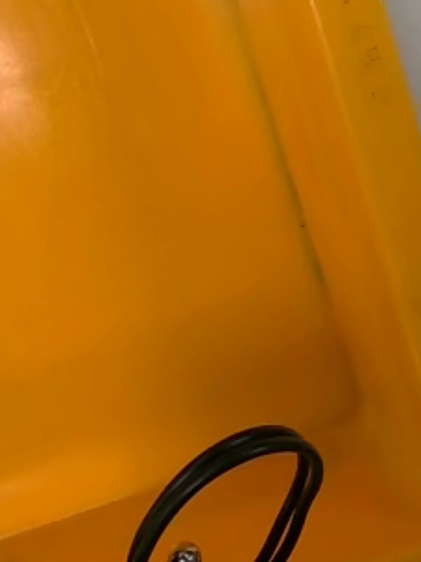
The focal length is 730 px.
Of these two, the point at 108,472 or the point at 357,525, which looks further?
the point at 108,472

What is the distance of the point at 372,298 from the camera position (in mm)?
180

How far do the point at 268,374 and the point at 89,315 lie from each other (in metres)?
0.060

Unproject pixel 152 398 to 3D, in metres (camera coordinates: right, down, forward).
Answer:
(-0.019, 0.038, 0.233)

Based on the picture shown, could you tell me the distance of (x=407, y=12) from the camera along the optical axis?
0.215m

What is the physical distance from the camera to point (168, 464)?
238 millimetres

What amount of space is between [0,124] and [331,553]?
150mm

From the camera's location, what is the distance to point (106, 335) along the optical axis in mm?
228

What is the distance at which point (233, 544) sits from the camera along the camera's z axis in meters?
0.208

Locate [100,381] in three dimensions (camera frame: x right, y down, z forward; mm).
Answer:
(-35, 32, 231)

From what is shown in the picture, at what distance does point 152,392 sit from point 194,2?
12.0 cm

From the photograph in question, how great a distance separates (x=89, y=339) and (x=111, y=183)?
49mm

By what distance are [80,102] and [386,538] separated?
0.147 m

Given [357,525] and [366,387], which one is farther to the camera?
[366,387]

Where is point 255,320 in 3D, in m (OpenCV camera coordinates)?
(0.014, 0.013, 0.231)

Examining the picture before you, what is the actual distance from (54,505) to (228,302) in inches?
3.48

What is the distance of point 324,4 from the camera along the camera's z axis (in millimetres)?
148

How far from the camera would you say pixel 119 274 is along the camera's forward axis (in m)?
0.224

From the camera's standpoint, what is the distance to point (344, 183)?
16.7cm

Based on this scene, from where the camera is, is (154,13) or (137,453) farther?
(137,453)

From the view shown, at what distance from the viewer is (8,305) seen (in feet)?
0.732
